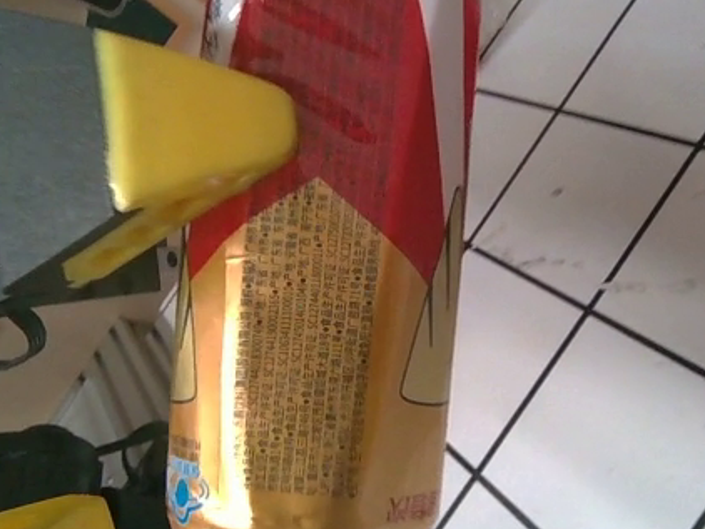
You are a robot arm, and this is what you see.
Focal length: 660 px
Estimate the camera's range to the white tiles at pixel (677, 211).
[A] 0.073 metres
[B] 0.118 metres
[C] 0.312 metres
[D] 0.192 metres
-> [C] 0.312 metres
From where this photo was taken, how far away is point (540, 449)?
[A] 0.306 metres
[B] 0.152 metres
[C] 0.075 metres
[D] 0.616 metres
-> [A] 0.306 metres
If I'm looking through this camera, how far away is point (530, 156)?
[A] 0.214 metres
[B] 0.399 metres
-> [B] 0.399 metres
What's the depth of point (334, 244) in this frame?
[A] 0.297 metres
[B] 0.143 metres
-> [B] 0.143 metres
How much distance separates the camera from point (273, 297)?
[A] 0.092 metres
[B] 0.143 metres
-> [B] 0.143 metres
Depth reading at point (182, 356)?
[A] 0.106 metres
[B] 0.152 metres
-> [B] 0.152 metres
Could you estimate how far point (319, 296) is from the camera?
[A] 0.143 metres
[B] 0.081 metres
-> [A] 0.143 metres
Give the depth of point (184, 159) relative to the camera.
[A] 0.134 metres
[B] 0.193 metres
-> [A] 0.134 metres
